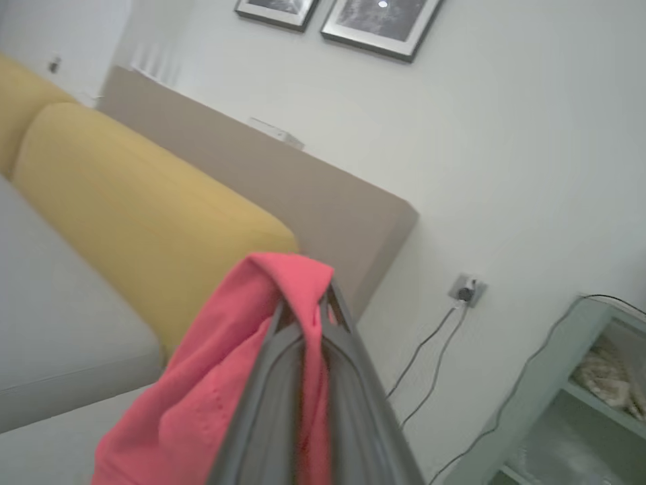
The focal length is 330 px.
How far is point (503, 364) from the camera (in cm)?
104.3
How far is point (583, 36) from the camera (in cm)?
96.8
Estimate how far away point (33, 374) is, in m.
0.522
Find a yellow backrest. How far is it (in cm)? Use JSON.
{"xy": [155, 223], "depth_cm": 84.8}
